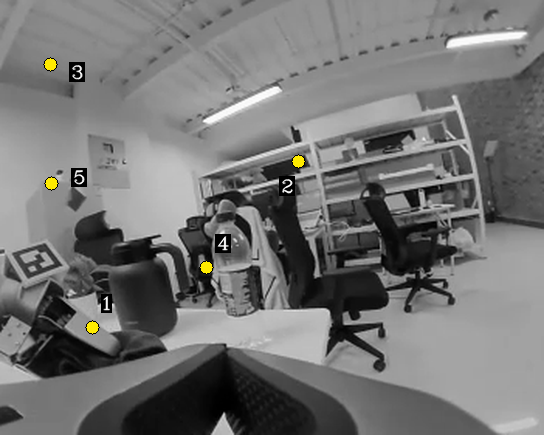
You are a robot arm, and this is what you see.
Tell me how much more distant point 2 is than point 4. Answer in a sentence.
Point 2 is farther by 3.49 m.
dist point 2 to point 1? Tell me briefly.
Close to 6.26 m.
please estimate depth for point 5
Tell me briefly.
Approximately 1.25 m.
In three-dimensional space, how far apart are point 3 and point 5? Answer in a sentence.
I get 1.46 m.
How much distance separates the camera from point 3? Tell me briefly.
1.46 m from the camera.
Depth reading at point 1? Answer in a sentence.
It's 0.21 m away.
